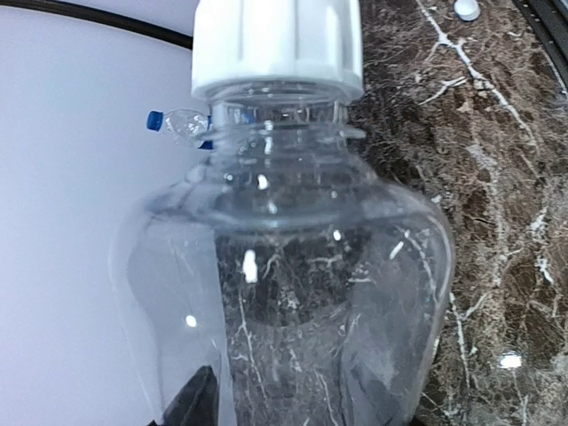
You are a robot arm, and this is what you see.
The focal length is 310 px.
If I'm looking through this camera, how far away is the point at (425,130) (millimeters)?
approx. 334 mm

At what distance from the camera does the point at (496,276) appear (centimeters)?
approx. 25.7 cm

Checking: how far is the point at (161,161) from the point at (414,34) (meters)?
approx. 0.608 m

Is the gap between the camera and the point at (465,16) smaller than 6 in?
no

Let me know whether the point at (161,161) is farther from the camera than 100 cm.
no

